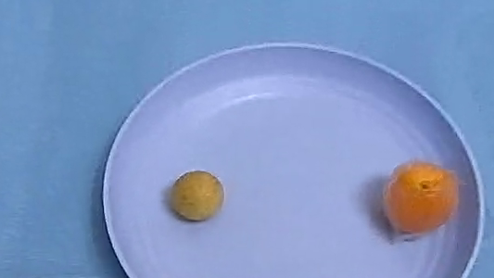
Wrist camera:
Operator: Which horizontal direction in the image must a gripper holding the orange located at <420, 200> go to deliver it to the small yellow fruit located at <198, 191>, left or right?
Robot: Left
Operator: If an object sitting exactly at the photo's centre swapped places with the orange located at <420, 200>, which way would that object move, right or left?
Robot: Right
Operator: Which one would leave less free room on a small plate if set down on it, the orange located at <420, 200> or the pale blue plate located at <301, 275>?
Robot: The pale blue plate
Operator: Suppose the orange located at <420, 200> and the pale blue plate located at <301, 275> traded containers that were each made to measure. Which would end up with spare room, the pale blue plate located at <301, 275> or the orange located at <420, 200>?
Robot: The orange
